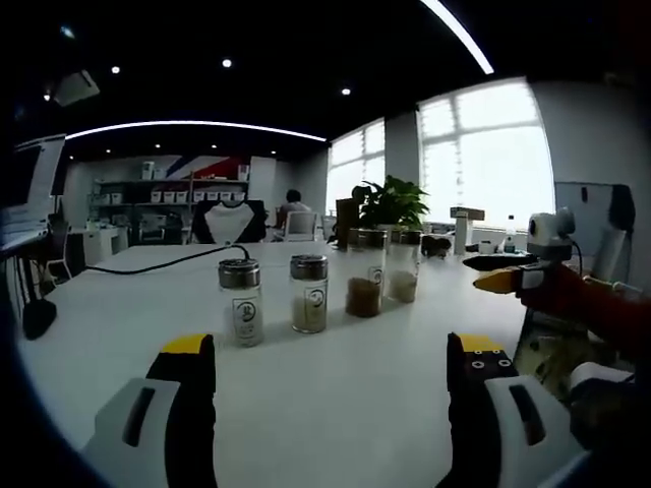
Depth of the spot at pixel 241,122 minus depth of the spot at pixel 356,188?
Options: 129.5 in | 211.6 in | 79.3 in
79.3 in
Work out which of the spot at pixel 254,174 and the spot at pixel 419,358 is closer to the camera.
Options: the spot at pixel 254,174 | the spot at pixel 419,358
the spot at pixel 419,358
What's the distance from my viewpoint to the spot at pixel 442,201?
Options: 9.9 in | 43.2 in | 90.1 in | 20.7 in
90.1 in
